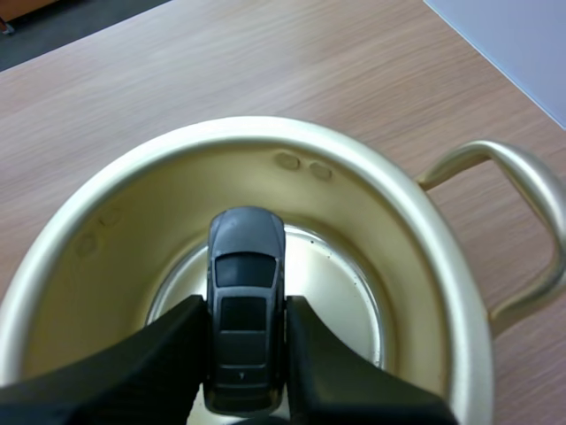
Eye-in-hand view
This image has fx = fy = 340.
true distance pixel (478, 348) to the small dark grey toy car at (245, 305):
65 mm
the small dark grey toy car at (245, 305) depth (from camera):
102 mm
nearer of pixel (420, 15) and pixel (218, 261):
Pixel (218, 261)
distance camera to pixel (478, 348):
90 mm
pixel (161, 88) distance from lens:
253 mm
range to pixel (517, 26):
221 mm
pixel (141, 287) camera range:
161 mm
